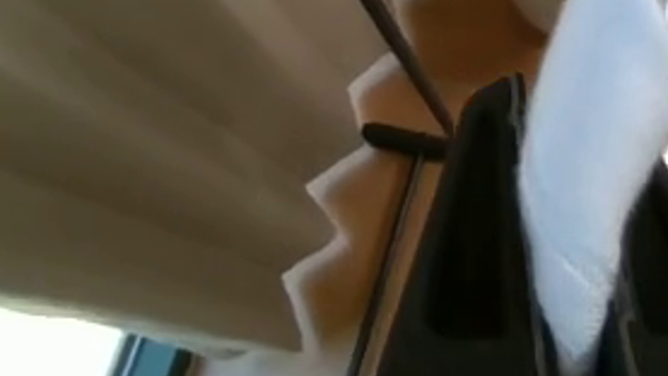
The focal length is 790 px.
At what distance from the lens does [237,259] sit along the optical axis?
48.85 inches

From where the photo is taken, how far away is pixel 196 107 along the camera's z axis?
1.072 metres

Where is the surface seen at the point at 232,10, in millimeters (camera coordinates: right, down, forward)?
(-119, -219, 1007)

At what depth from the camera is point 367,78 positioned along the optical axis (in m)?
1.508

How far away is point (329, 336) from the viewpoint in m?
1.403

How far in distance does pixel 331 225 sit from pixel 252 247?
228 mm

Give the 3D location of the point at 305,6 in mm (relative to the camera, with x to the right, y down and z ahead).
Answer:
(-39, -286, 1262)

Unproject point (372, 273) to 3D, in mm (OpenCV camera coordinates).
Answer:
(75, 149, 1407)

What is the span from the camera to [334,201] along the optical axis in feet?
4.849

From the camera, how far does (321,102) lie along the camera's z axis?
4.297ft

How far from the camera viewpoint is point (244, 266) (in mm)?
1261

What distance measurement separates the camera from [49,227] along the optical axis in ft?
2.808

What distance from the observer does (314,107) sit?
1287 mm
